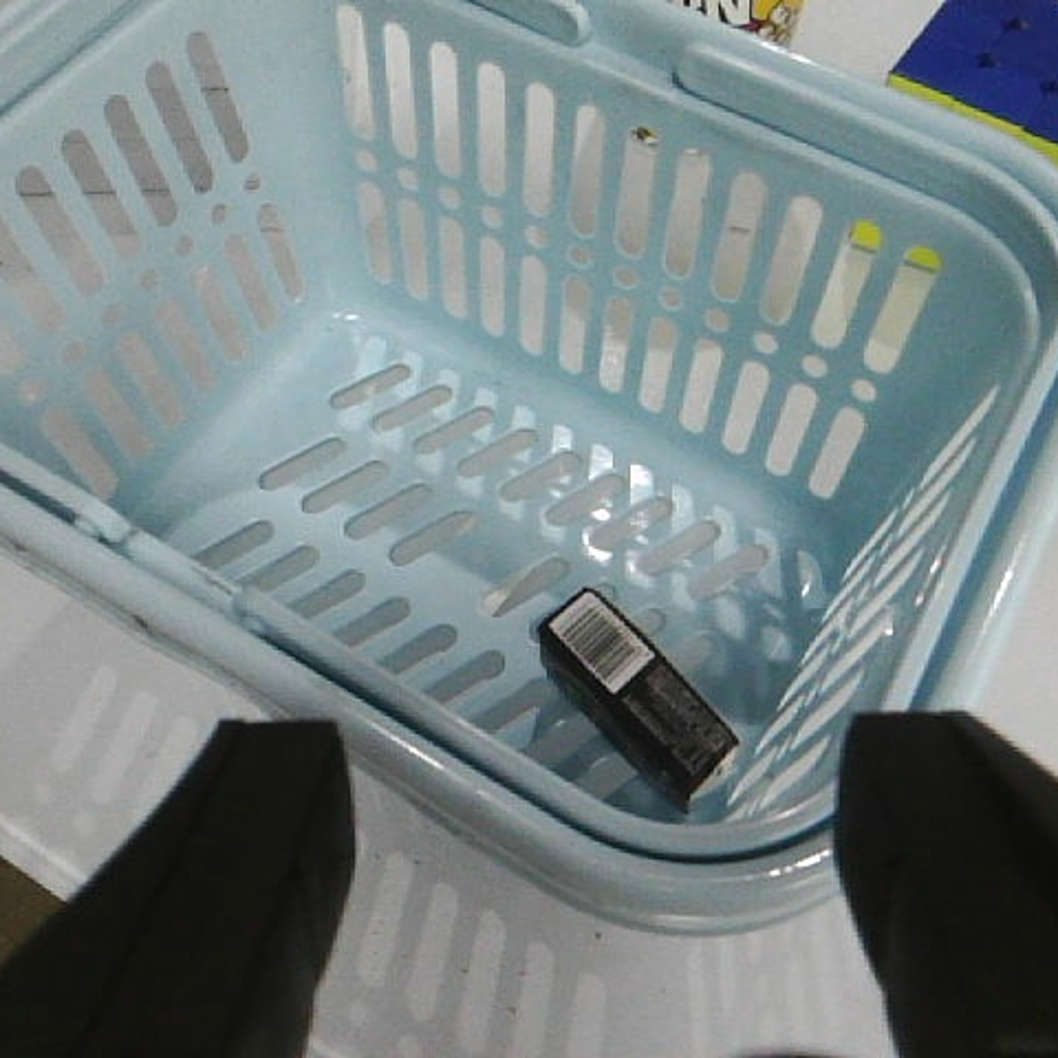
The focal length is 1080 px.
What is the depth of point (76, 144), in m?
0.334
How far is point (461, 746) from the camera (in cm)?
21.0
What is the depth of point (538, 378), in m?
0.464
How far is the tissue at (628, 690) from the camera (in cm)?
34.4
